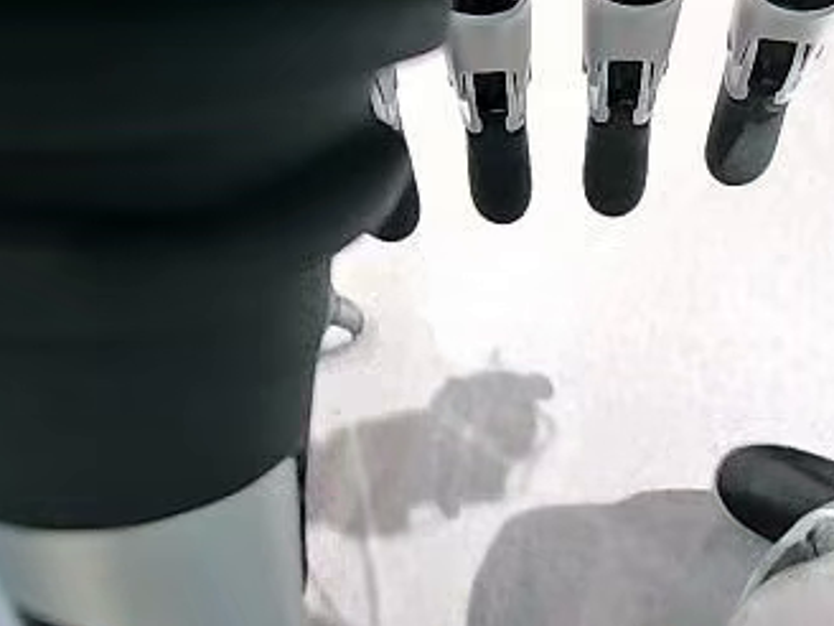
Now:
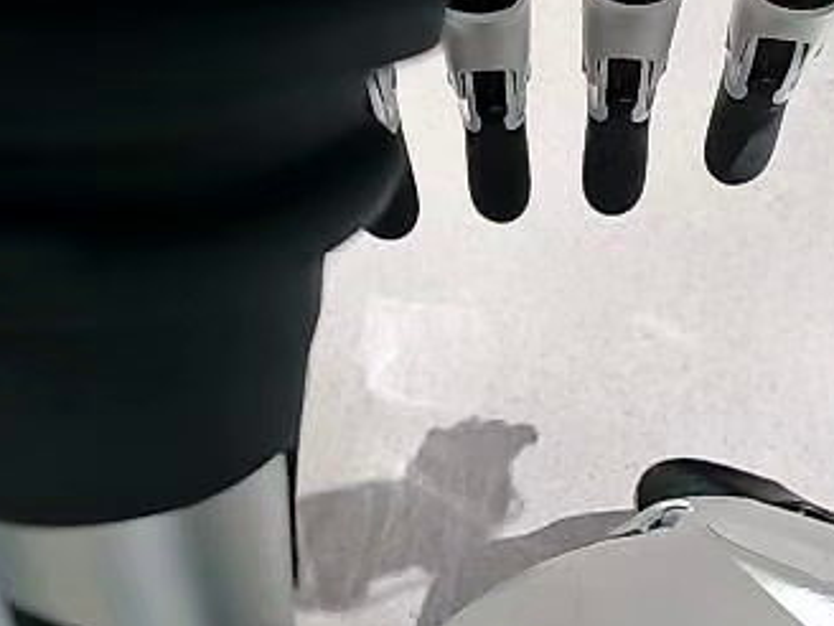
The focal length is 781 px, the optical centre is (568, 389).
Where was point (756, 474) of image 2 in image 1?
out of view
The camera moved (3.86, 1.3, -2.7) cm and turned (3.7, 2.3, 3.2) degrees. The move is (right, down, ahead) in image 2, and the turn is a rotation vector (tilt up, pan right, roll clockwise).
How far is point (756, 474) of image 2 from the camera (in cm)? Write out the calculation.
In image 1: out of view, so can't triangulate
Depth by eye ≈ 64.7 cm
